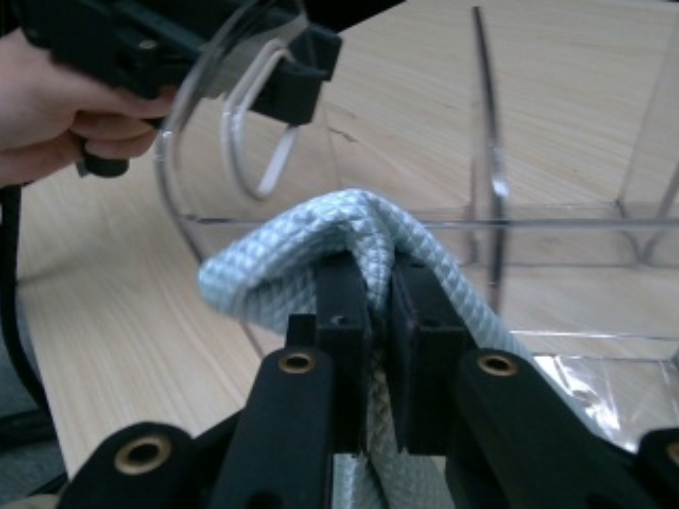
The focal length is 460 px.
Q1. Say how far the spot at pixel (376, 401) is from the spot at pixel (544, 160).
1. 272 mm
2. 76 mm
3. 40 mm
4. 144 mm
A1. 1

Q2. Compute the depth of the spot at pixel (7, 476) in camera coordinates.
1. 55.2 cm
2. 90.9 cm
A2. 2

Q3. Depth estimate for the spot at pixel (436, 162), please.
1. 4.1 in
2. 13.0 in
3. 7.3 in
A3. 2

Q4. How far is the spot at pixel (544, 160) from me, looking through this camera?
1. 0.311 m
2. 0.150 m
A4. 1

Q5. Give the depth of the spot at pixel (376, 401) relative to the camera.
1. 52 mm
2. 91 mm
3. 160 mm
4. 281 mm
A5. 2

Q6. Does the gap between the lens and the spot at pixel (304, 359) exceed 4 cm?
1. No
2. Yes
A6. 2

